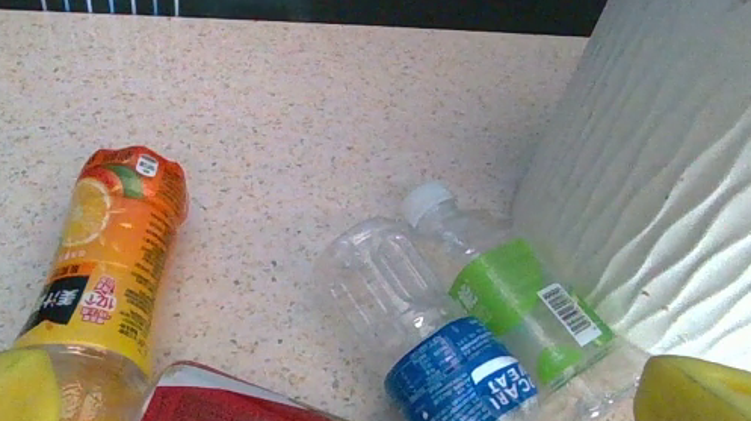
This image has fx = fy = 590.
In the camera's view, would moving the gripper a little to the right bring it sideways nearer to the orange-labelled bottle at (x=111, y=245)?
No
Which of the gripper's sides, right or left, faces the orange-labelled bottle at (x=111, y=245) from the wrist camera's view?
Left
